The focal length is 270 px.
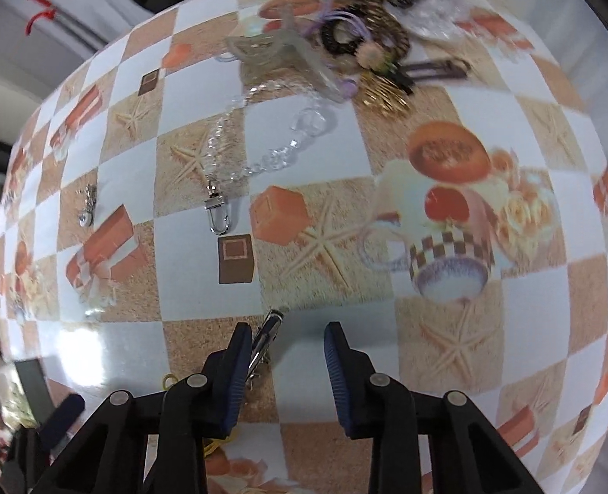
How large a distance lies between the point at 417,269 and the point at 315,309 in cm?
5.5

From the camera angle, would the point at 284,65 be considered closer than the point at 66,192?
Yes

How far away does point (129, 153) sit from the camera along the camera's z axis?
0.160m

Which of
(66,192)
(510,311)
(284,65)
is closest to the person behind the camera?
(510,311)

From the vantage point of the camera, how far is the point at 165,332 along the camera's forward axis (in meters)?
0.140

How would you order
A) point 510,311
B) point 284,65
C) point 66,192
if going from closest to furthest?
point 510,311 < point 284,65 < point 66,192

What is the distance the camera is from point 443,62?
132 mm

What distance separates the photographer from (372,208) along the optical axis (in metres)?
0.132

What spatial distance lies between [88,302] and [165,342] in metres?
0.085

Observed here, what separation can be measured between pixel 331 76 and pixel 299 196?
0.232 feet

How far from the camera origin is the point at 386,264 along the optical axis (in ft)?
0.420

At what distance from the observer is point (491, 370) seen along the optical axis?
11.2cm

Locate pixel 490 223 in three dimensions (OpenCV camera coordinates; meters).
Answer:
(0.105, -0.015, 0.122)

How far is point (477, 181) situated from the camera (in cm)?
12.6

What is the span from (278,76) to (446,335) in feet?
0.600

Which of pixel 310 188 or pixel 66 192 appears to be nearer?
pixel 310 188

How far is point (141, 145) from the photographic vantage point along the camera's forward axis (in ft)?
0.522

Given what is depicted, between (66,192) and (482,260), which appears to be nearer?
(482,260)

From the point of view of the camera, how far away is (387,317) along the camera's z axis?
0.125m

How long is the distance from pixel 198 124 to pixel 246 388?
16.7cm

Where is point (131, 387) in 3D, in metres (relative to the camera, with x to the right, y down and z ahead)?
(-0.121, 0.098, 0.139)

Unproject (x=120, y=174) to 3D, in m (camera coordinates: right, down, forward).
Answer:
(-0.136, -0.057, 0.159)

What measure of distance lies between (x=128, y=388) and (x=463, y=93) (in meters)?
0.309
